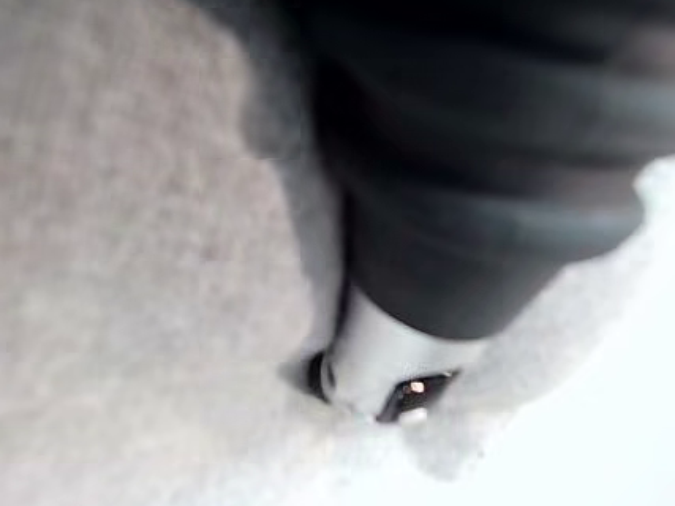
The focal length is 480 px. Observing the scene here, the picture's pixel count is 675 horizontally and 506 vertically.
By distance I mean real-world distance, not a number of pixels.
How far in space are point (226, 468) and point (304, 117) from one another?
0.091 m

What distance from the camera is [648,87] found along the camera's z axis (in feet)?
0.245

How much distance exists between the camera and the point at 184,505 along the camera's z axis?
141 millimetres

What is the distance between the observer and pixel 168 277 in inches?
3.84

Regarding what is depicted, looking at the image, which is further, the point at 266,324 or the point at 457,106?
the point at 266,324

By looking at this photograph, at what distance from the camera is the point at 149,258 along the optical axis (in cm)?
9.4

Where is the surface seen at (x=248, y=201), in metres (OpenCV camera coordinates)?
(-0.018, -0.011, 0.097)

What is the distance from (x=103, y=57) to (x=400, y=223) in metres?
0.058

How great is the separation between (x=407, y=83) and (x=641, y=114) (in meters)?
0.037

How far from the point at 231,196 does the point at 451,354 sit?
0.064m

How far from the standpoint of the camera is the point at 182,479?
5.81 inches

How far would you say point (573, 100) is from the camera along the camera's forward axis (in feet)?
0.239

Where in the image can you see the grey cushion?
[2, 253]

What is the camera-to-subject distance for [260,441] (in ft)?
0.402

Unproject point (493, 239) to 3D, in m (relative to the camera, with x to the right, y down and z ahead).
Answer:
(0.028, -0.002, 0.088)

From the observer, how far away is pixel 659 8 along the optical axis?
6.4cm

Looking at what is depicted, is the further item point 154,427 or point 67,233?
point 154,427
